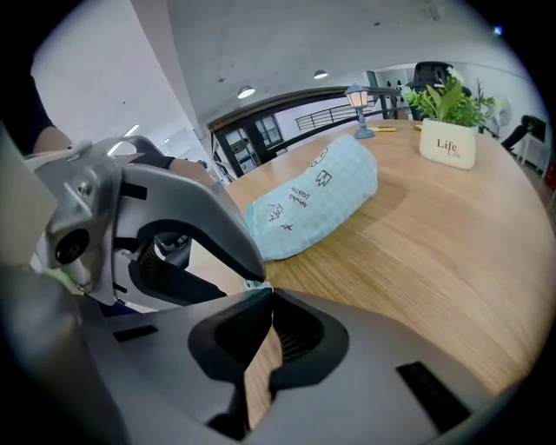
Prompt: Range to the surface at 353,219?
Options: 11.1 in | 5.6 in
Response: 5.6 in

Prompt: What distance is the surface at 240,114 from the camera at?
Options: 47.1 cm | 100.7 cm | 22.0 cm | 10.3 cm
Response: 47.1 cm

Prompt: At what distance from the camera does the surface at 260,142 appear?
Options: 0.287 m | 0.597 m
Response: 0.597 m

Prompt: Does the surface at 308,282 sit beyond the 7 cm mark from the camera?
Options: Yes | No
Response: Yes

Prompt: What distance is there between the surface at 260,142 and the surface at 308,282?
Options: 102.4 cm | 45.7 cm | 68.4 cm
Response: 68.4 cm

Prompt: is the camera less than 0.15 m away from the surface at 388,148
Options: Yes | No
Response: No

